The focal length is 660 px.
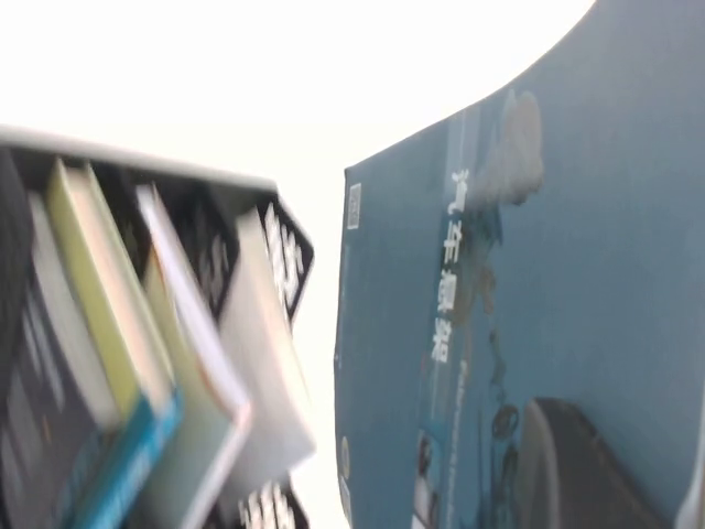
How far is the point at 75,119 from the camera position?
43.8 centimetres

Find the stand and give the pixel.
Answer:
(281,247)

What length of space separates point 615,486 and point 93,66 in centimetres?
42.9

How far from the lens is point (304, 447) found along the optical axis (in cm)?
49.6

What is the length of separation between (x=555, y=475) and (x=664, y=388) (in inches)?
1.04

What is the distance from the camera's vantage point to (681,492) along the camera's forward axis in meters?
0.099

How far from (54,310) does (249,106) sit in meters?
0.228

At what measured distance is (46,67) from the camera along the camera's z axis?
41.2 centimetres

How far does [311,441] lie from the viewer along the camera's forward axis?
1.619 feet

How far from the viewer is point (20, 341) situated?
0.377 m

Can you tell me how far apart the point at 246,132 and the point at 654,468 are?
46.0 centimetres

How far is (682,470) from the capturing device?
0.099m

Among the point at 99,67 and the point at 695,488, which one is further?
the point at 99,67

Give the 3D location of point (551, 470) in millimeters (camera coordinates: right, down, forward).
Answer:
(26, 25, 86)

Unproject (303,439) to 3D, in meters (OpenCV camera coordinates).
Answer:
(-0.033, 0.123, 0.494)

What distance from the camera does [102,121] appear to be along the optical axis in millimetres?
451

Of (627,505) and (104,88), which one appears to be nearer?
(627,505)
